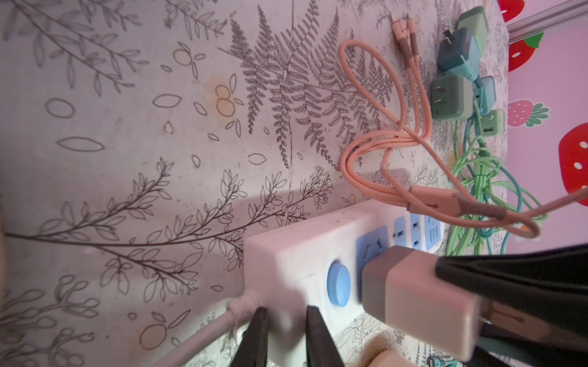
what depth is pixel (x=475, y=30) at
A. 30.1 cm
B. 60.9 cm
A. 30.1 cm
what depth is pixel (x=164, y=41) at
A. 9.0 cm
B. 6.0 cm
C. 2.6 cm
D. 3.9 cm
A. 9.0 cm
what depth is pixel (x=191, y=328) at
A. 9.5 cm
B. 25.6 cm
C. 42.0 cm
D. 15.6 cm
A. 9.5 cm
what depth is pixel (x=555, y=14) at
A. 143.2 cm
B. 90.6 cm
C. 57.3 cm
C. 57.3 cm
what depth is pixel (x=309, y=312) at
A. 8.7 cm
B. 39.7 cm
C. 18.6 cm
A. 8.7 cm
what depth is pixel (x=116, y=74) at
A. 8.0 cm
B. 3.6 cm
A. 8.0 cm
